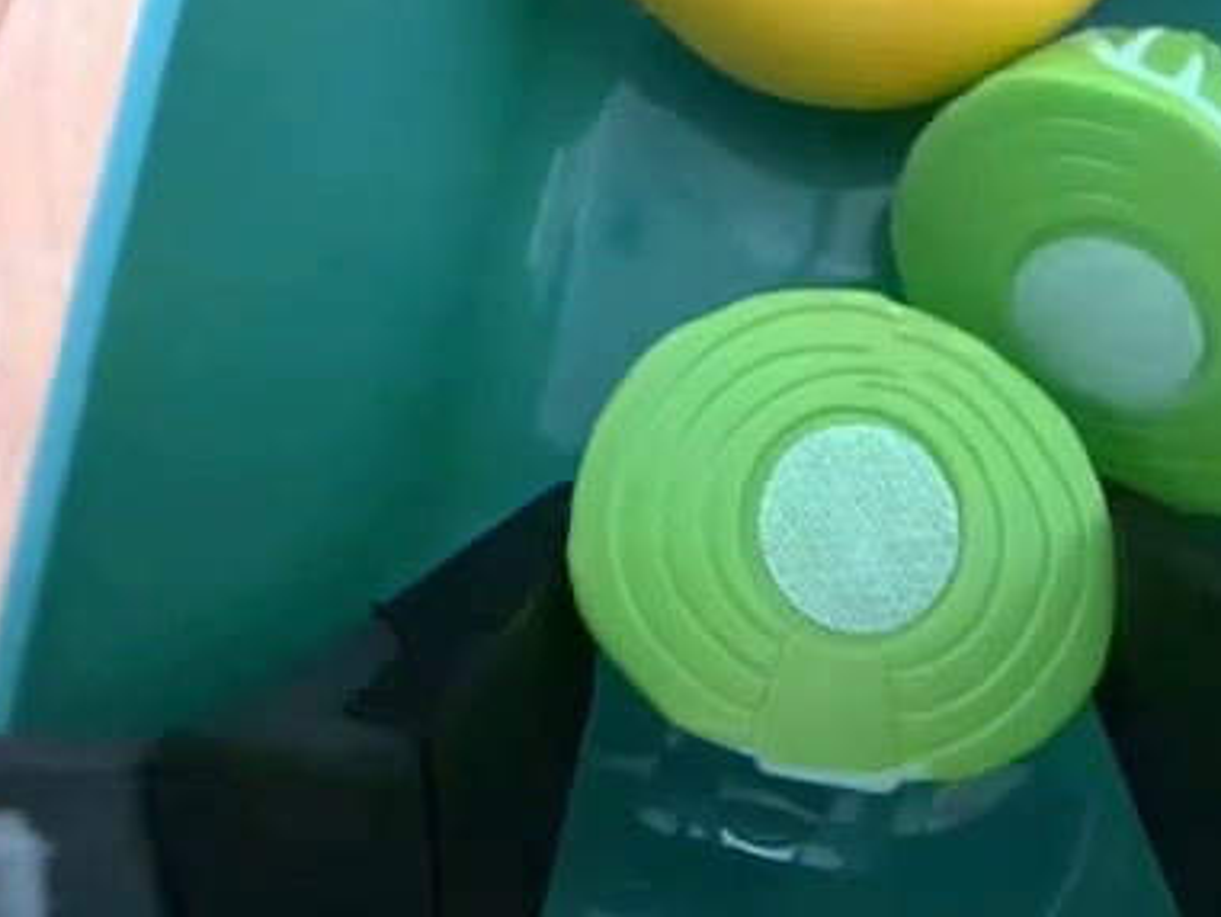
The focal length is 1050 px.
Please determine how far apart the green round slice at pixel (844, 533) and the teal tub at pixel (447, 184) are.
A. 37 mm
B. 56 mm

B.

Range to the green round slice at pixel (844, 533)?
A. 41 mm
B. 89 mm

B.

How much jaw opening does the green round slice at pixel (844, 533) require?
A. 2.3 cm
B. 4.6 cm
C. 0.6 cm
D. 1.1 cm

B.

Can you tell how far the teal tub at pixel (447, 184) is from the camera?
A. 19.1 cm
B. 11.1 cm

B.

